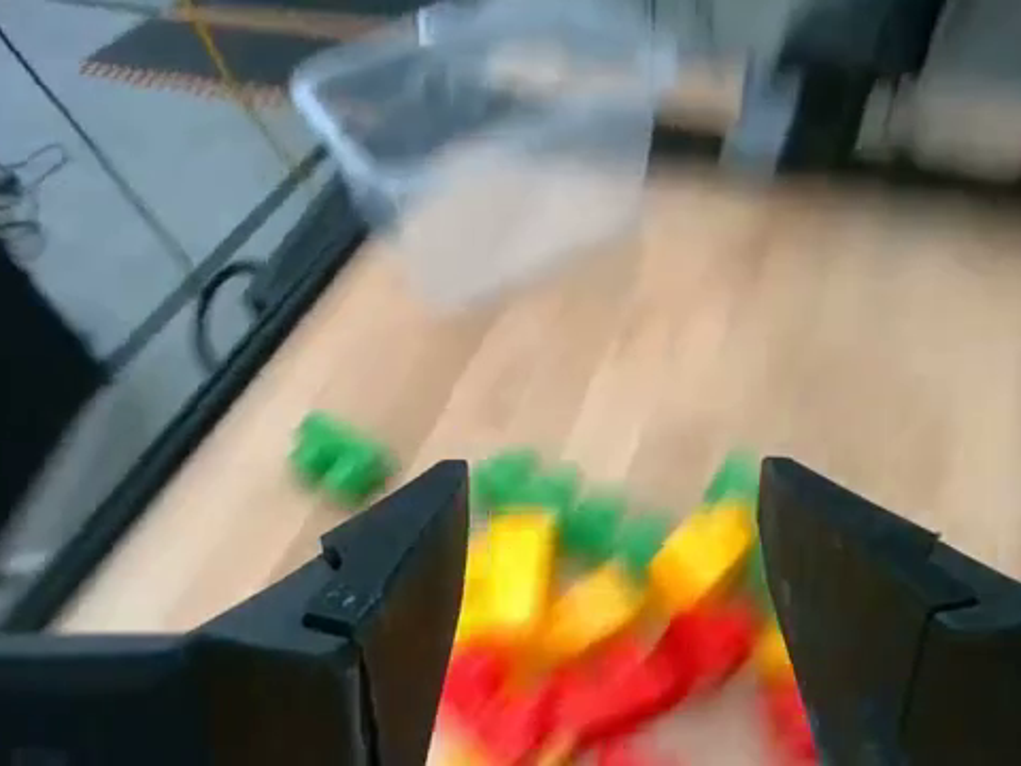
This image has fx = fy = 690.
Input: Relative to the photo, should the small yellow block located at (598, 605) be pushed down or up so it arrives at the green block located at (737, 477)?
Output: up
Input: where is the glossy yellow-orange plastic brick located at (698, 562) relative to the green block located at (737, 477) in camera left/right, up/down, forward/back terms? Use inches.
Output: 1.7 left / 1.3 down / 3.0 back
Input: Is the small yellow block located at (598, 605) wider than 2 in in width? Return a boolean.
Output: False
